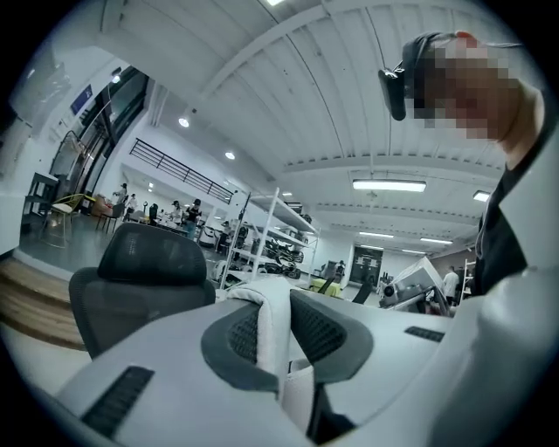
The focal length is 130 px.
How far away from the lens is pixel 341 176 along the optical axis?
250.8 cm

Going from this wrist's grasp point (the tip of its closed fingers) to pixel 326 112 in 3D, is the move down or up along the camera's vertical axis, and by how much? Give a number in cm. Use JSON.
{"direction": "up", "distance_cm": 146.6}

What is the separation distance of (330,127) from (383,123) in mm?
694

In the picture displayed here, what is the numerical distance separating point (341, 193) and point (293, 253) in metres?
1.905

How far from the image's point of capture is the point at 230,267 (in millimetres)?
2201

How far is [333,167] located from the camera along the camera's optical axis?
6.787 feet

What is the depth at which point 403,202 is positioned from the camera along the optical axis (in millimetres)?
2521

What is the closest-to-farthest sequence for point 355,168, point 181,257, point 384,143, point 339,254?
point 181,257, point 384,143, point 355,168, point 339,254

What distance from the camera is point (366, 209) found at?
334.4cm

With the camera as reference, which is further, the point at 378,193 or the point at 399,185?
the point at 378,193

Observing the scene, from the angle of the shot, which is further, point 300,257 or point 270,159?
point 300,257

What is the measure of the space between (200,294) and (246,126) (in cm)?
237.8

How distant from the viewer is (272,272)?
316.8cm

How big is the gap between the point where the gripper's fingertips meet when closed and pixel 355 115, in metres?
1.994

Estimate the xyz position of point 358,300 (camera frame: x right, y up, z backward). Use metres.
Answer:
(1.146, -1.138, -1.655)

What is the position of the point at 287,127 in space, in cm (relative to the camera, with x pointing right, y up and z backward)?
(9.2, 146.7, -172.0)

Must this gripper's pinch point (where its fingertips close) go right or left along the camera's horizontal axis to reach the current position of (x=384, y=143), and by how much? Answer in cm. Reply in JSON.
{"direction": "right", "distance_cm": 145.1}

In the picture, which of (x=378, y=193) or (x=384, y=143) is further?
(x=378, y=193)

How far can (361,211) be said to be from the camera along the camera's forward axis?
11.200 feet

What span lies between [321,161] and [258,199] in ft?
4.381

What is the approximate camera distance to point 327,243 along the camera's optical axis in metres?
5.155

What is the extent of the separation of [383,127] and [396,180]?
0.831m

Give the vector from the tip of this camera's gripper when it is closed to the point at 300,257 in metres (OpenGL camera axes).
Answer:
(0.419, -0.669, -2.767)

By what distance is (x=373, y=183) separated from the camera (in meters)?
1.827

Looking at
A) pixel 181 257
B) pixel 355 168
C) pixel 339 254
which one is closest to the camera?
pixel 181 257

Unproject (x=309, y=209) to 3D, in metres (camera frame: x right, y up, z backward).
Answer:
(0.840, 0.471, -3.910)

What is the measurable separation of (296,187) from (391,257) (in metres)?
4.465
